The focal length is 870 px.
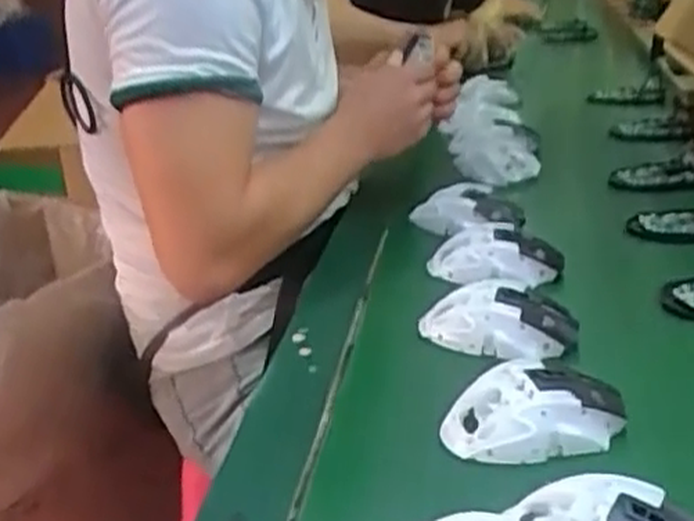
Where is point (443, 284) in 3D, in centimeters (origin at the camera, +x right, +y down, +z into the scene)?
(8.5, 2.1, 75.8)

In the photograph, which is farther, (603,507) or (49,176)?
(49,176)

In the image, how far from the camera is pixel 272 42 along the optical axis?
0.779 m

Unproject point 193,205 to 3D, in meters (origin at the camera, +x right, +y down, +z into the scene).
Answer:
(-0.124, -0.044, 0.709)

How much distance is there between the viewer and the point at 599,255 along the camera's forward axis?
79.5cm

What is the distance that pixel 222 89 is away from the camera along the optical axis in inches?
27.45

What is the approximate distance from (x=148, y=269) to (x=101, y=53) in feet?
0.704

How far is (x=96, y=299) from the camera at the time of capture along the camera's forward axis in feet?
3.165

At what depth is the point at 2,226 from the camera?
4.185ft

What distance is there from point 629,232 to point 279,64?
367 mm

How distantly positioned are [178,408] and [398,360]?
330mm

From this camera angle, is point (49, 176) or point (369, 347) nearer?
point (369, 347)

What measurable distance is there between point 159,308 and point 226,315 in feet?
0.217

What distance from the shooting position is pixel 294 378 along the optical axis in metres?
0.654

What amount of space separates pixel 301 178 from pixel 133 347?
0.315 metres

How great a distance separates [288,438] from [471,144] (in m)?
0.487

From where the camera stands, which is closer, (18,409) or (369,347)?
(369,347)

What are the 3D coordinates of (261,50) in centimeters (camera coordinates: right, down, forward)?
(-7.6, -18.7, 78.0)

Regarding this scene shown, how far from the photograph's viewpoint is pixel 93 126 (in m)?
0.818

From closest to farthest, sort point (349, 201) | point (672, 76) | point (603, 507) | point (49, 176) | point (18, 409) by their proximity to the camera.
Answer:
1. point (603, 507)
2. point (18, 409)
3. point (349, 201)
4. point (672, 76)
5. point (49, 176)

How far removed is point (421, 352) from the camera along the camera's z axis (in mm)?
658

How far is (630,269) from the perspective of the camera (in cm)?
78.1

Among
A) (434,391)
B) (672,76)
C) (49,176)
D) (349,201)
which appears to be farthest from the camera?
(49,176)
